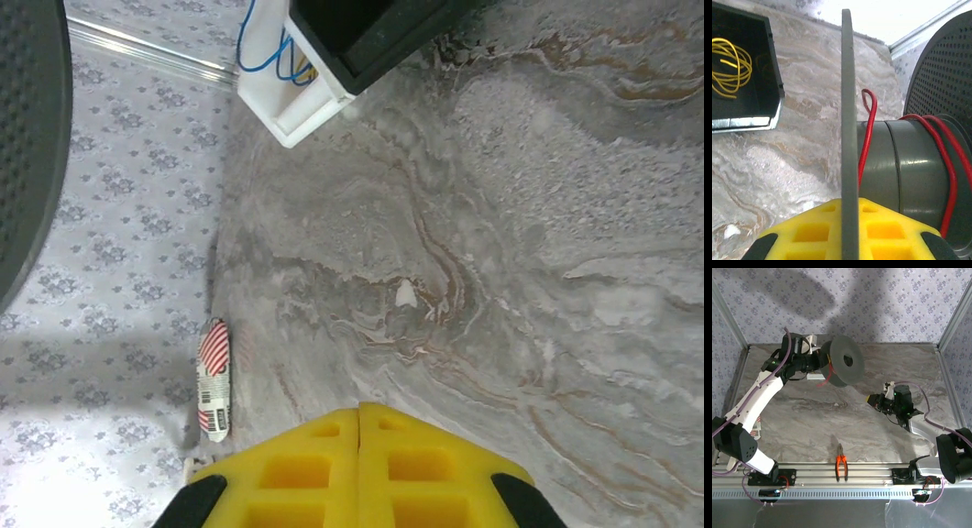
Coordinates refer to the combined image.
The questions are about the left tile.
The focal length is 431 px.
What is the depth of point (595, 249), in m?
0.172
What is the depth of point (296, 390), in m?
0.400
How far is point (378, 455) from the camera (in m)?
0.069
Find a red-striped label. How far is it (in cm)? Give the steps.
Location: (215, 380)
Endpoints: (213, 318), (213, 441)
Span in pixels = 441 - 318 = 123 px
Actual span ≈ 16.1 cm
Depth = focal length × actual span / span in pixels = 431 × 16.1 / 123 = 56.4 cm
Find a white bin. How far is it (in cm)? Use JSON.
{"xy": [280, 99], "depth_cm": 39.5}
